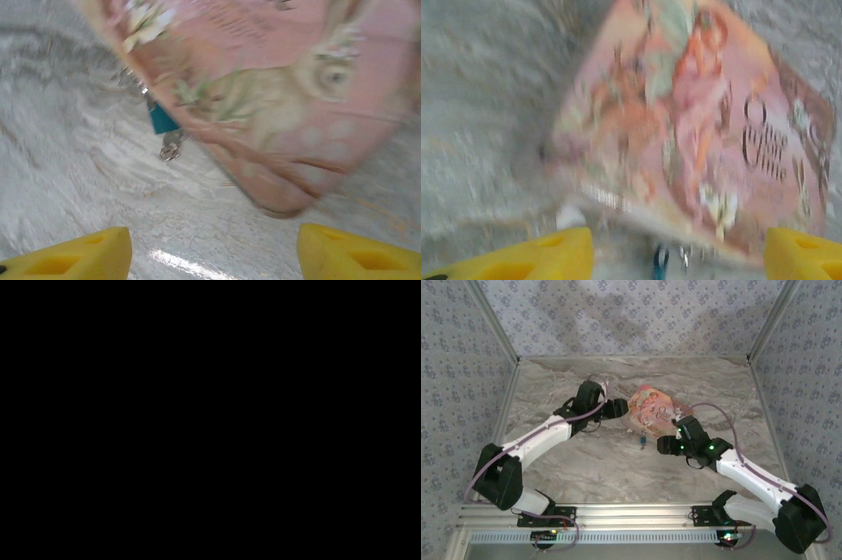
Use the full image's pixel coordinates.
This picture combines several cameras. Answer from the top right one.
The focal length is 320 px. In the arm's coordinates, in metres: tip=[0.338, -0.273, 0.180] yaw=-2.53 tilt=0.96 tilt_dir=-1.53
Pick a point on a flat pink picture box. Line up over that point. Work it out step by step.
Flat pink picture box: pixel (695, 116)
Spot straight below the gripper: (534, 235)
Offset right in the image ≈ 0.071 m
Offset up in the image ≈ 0.076 m
Image right, in the arm's axes = (cos(yaw), sin(yaw)) = (cos(-2.53), sin(-2.53)) = (-0.819, -0.574)
Image up, in the arm's axes = (-sin(yaw), cos(yaw)) = (0.574, -0.819)
Move = offset right × image right + offset up × image up = 0.071 × (-0.819, -0.574) + 0.076 × (0.574, -0.819) = (-0.015, -0.103) m
Target = tip + move = (0.338, -0.273) + (-0.015, -0.103) = (0.323, -0.376) m
Distance to move = √((-0.015)² + (-0.103)²) = 0.104 m
Lined up to begin with (within 0.02 m)? 0.104 ≥ 0.02, so no
